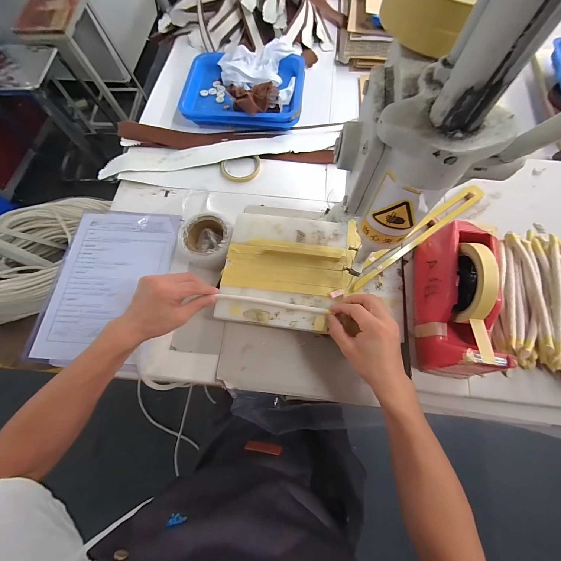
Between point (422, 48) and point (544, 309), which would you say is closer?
point (422, 48)

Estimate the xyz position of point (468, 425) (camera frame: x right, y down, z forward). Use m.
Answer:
(0.701, 0.543, 0.937)

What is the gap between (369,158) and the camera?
204mm

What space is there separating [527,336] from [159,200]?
67.9 centimetres

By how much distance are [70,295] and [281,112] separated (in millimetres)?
588

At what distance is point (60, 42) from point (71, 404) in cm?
146.0

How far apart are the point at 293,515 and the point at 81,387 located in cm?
31.1

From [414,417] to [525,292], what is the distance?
24.5 centimetres

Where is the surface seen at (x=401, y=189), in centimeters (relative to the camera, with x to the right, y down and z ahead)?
(9.7, -7.3, 20.1)

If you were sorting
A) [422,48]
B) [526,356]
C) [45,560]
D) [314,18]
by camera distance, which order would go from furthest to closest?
[314,18] → [526,356] → [45,560] → [422,48]

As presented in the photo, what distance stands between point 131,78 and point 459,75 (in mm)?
1927

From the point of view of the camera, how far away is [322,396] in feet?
1.37

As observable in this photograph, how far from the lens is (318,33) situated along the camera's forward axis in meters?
0.69

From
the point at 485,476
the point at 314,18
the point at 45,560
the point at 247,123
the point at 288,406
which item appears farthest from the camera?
the point at 485,476

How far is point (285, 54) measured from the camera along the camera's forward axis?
61.6cm

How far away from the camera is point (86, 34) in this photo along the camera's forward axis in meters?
1.21

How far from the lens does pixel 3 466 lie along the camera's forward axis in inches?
11.14

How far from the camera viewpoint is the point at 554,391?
0.35 m

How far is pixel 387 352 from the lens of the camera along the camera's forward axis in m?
0.32

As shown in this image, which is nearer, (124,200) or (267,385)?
(267,385)

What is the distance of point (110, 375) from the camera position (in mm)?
351

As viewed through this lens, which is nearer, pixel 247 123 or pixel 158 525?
pixel 158 525

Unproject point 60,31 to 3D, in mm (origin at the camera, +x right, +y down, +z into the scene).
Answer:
(-879, -994, 1002)
